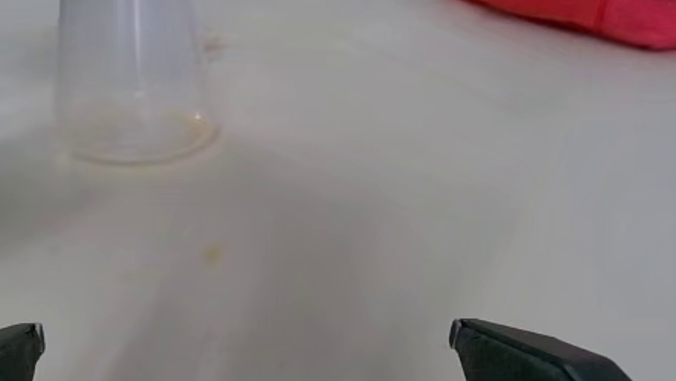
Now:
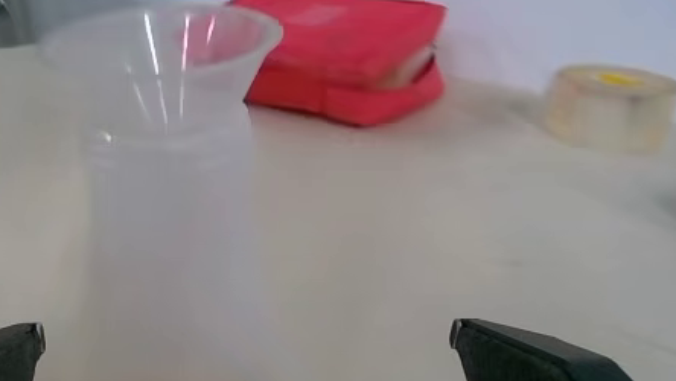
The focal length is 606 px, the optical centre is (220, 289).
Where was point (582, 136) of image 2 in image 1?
out of view
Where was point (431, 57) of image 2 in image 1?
out of view
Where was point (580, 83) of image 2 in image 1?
out of view
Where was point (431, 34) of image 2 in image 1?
out of view
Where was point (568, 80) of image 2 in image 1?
out of view
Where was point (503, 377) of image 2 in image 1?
on the gripper
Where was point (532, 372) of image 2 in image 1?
on the gripper
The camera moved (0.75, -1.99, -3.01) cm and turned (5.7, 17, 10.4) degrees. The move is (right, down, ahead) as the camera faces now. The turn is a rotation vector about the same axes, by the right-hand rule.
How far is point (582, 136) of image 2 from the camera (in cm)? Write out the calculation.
Match in image 1: out of view, so can't triangulate
Depth by eye ≈ 51.7 cm
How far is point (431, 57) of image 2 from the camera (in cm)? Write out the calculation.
Match in image 1: out of view, so can't triangulate
Depth by eye ≈ 62.1 cm
